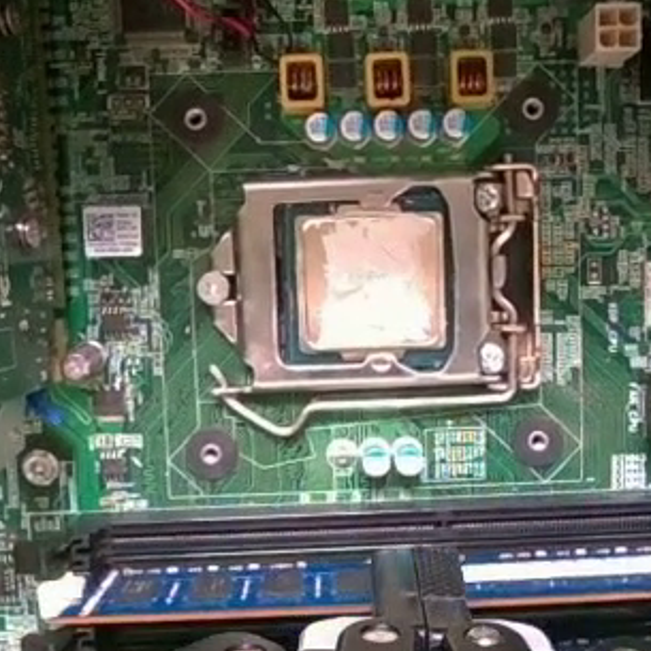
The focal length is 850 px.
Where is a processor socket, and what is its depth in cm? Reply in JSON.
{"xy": [391, 289], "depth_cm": 18.6}
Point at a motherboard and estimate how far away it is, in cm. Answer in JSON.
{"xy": [201, 176], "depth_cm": 18.8}
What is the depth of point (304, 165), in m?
0.19
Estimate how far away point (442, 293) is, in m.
0.19
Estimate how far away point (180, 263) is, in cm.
18.9
